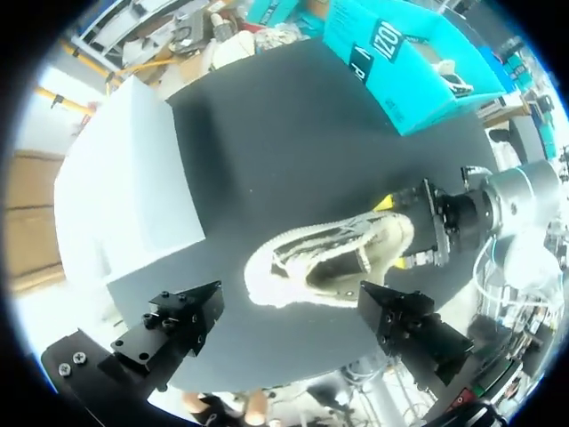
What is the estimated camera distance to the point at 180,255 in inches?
11.62

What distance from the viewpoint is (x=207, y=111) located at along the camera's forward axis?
0.287 meters

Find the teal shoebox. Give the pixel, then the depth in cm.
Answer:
(399, 79), 19.4 cm

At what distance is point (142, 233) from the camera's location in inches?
5.98

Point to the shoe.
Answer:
(333, 262)

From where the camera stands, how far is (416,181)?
0.943 ft

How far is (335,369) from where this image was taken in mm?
301

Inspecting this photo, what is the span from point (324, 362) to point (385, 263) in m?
0.247

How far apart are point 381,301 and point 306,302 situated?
24.3cm

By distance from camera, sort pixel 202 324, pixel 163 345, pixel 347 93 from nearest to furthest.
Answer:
pixel 163 345, pixel 202 324, pixel 347 93

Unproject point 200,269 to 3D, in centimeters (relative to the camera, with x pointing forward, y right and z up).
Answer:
(29.6, -15.8, -8.8)

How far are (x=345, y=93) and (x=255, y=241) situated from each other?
0.312m

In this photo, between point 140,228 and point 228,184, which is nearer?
point 140,228

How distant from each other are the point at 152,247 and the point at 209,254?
0.461ft

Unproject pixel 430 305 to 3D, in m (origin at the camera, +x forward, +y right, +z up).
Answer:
(0.061, 0.064, -0.039)

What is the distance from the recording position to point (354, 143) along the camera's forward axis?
28.7 centimetres

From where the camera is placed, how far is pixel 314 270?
0.293 metres

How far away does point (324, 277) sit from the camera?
0.291m

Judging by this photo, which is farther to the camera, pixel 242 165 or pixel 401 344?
pixel 242 165
